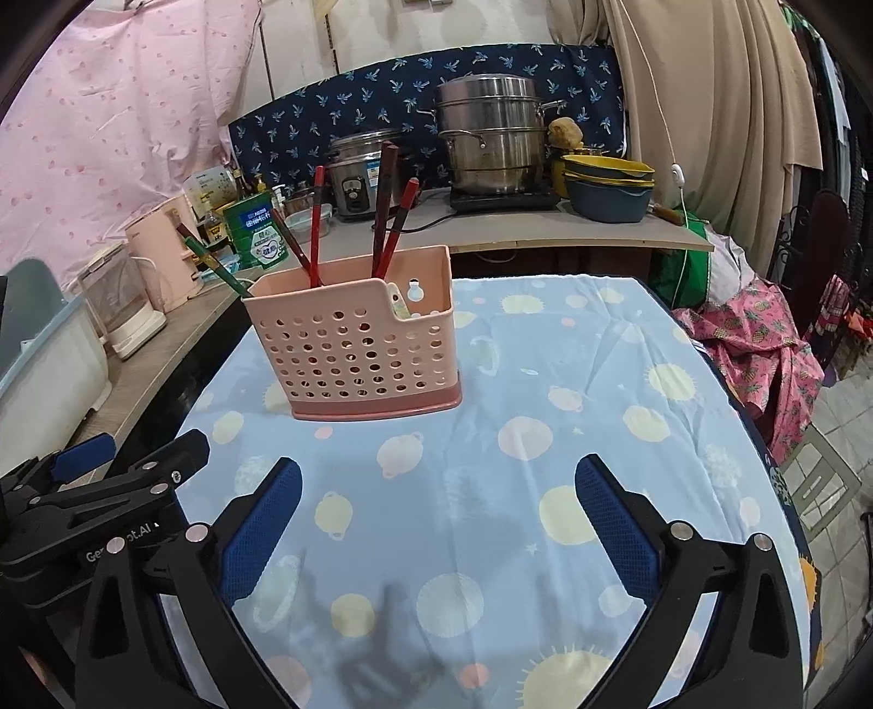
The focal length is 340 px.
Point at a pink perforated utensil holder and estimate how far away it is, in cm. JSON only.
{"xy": [344, 358], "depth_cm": 28.8}
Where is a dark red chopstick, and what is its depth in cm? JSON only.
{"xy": [320, 170], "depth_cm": 25.6}
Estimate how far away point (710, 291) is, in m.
0.659
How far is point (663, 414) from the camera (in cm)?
27.9
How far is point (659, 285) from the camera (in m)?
0.771
